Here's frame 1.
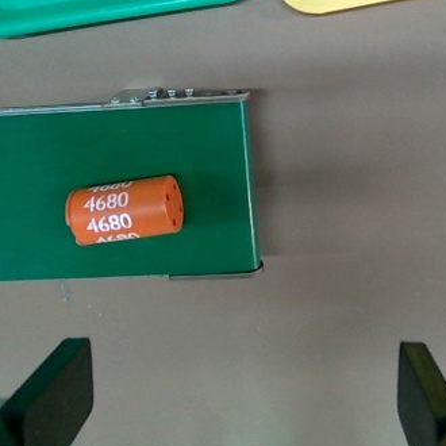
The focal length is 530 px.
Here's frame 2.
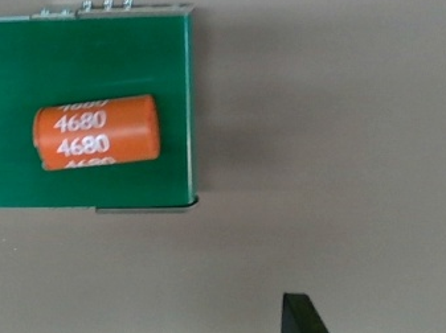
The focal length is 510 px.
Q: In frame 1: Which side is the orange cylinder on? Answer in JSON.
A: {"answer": "left"}
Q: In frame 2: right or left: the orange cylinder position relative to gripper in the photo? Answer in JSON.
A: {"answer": "left"}
